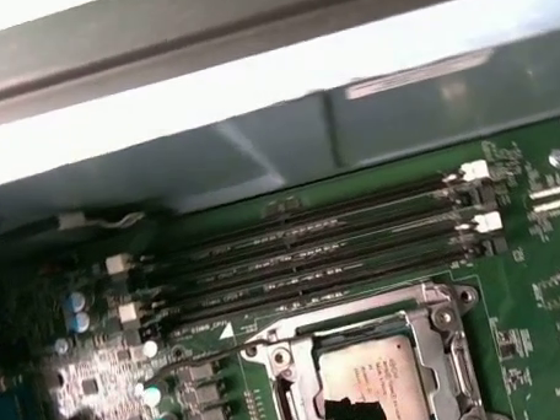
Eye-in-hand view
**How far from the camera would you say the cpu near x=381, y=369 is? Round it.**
That's 19 centimeters.

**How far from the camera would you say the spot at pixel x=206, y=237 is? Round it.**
That's 22 centimeters.

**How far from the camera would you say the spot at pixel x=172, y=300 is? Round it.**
That's 21 centimeters.

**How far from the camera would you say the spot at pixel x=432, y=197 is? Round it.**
That's 20 centimeters.

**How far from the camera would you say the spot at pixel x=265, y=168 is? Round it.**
That's 17 centimeters.

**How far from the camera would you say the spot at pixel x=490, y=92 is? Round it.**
That's 13 centimeters.

